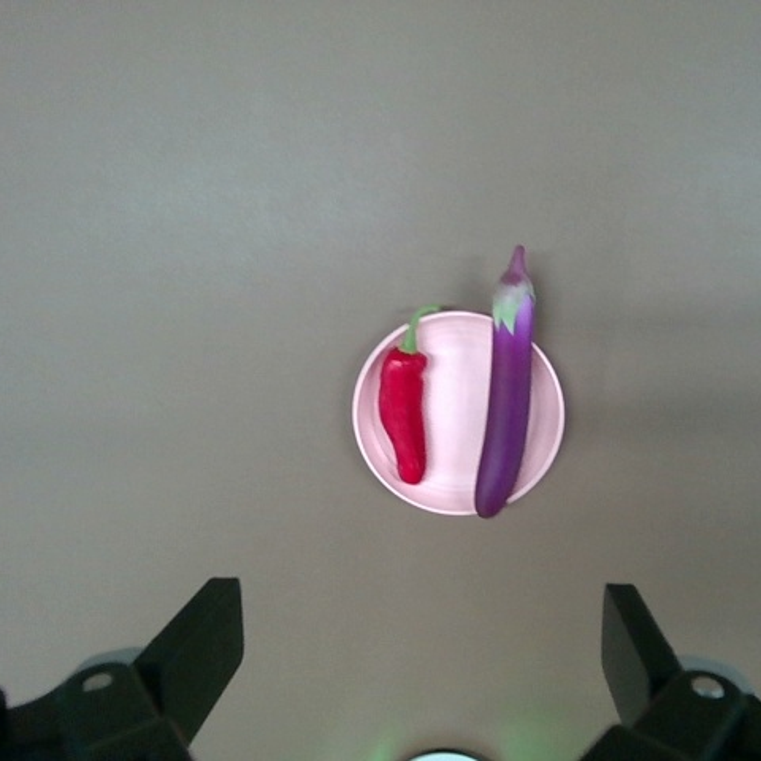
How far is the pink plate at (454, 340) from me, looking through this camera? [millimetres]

It's roughly 587 millimetres from the lens.

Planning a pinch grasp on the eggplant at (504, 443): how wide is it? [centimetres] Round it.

It measures about 3 centimetres.

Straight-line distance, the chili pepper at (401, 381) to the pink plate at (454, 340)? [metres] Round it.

Roughly 0.07 metres.

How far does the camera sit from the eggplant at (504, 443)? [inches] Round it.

Its depth is about 21 inches.

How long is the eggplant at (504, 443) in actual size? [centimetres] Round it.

Probably 25 centimetres.

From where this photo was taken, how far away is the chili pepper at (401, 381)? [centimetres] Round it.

Estimated at 56 centimetres.

